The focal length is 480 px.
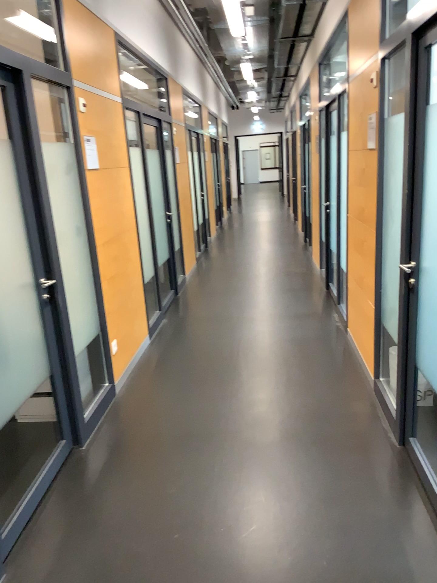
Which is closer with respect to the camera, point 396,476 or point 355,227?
point 396,476

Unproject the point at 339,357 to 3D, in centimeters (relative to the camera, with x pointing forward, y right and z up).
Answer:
(383, 96, -57)

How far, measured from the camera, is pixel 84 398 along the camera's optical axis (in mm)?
2951

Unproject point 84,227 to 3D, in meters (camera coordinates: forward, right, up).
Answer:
(3.11, -0.86, 0.37)

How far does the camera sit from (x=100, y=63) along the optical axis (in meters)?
3.47

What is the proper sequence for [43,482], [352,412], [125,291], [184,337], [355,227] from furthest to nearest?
[184,337], [125,291], [355,227], [352,412], [43,482]

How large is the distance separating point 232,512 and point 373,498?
2.17 feet

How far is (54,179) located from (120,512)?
181cm

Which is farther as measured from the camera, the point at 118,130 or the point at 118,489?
the point at 118,130

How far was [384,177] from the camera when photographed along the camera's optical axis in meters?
2.38

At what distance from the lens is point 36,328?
2.49 m

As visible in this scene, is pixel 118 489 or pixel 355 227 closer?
pixel 118 489

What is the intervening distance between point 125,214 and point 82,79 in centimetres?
116

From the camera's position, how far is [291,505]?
2250 millimetres

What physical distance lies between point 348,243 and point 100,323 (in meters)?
1.86

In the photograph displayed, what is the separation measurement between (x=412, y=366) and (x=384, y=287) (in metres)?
0.43

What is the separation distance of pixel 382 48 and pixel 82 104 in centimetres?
180

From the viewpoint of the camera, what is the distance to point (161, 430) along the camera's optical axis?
2.97 metres

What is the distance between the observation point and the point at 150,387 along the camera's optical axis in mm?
3580

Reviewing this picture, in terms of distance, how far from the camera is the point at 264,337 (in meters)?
4.41

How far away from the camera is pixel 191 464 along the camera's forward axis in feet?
8.56

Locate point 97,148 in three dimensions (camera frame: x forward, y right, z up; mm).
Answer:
(3373, -834, 955)

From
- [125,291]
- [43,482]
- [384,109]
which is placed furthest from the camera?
[125,291]
